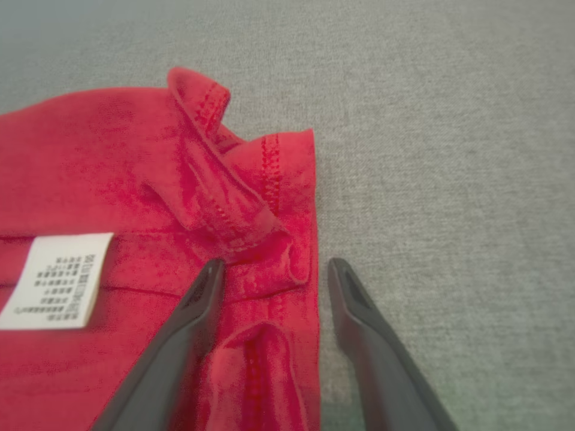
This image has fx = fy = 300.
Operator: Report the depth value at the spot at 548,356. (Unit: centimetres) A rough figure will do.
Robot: ~8 cm
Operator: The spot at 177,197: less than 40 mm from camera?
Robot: no
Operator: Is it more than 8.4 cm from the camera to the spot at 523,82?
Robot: yes
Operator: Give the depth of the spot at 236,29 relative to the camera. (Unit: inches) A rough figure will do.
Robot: ~8 in
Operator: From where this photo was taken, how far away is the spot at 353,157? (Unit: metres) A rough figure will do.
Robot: ~0.12 m
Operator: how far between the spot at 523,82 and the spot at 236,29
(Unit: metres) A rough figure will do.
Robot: ~0.16 m
